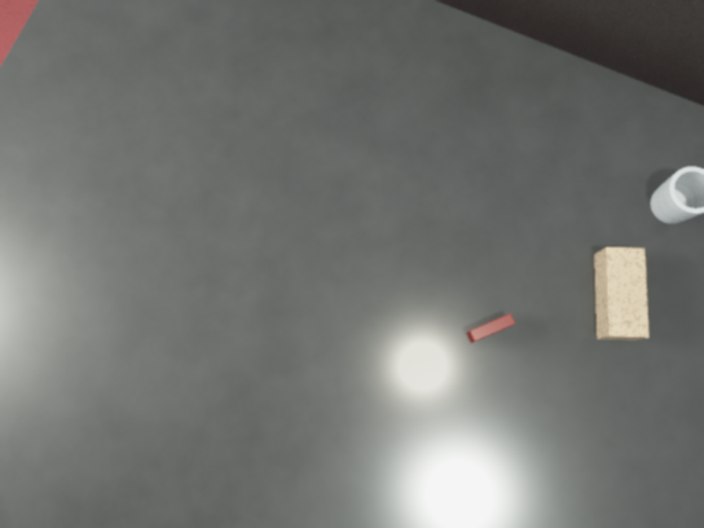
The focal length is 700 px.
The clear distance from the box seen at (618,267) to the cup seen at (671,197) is 2in.
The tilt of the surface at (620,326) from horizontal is 0°.
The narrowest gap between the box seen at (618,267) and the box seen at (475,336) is 4in.
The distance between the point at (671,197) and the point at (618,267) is 4in.
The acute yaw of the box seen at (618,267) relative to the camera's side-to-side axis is 88°.
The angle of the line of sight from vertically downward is 11°.
